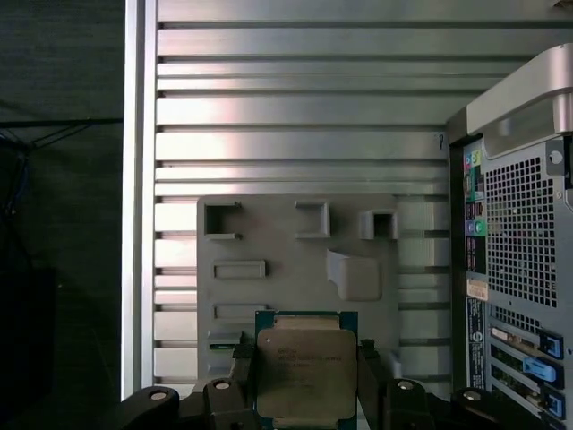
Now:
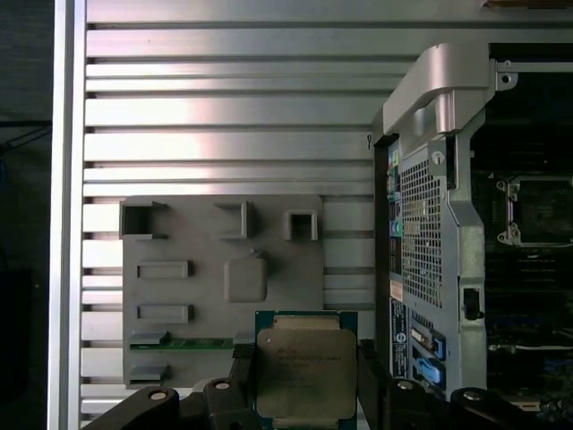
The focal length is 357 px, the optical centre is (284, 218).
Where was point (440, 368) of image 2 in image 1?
[555, 367]
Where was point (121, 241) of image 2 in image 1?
[195, 240]
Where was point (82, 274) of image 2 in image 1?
[155, 274]
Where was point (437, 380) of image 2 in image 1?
[551, 379]
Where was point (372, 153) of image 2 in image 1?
[446, 153]
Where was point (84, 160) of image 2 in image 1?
[156, 159]
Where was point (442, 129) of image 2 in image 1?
[562, 129]
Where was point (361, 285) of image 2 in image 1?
[436, 284]
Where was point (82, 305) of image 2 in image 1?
[155, 305]
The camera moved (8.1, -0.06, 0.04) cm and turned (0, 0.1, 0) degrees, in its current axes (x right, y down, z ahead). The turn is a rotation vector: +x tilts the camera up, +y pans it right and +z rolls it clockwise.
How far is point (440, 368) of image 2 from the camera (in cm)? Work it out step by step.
Same point in image 1: (555, 367)
Lens distortion: small
Corrected for the turn = (555, 367) rotated by (0, -0.1, 0) degrees = (554, 367)
Disparity in x = 554 − 440 = 114 px
Pixels from centre = 554 − 284 = 270 px
Depth = (focal length × move right − pixels from centre × move ahead) / disparity = (357 × 8.1 − 270 × 0.04) / 114 = (2891.7 − 10.8) / 114 = 2880.9 / 114 = 25.3 cm
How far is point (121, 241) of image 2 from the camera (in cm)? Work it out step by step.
Same point in image 1: (195, 240)
Lens distortion: small
Corrected for the turn = (195, 240) rotated by (0, -0.1, 0) degrees = (194, 240)
Disparity in x = 194 − 121 = 73 px
Pixels from centre = 194 − 284 = -90 px
Depth = (focal length × move right − pixels from centre × move ahead) / disparity = (357 × 8.1 − (-90) × 0.04) / 73 = (2891.7 − (-3.6)) / 73 = 2895.3 / 73 = 39.7 cm
